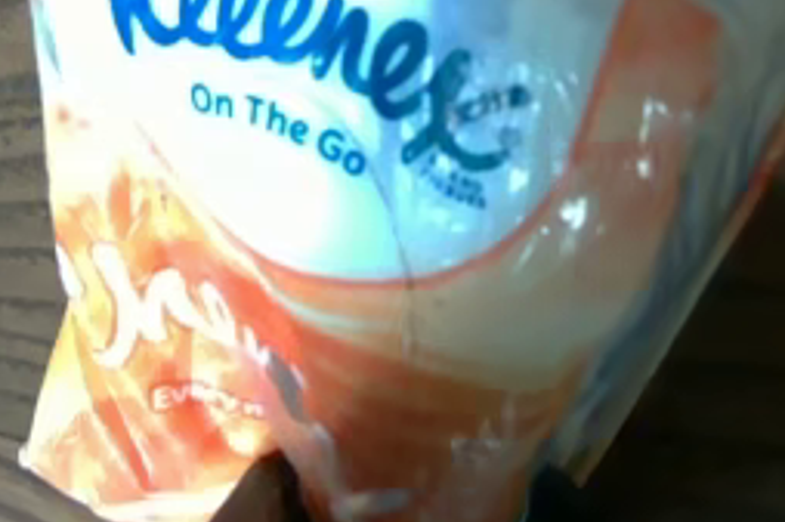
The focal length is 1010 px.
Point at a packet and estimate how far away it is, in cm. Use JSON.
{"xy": [434, 75], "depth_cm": 6.5}
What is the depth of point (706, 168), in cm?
6.8
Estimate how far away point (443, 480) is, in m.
0.07
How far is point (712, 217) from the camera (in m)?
0.07
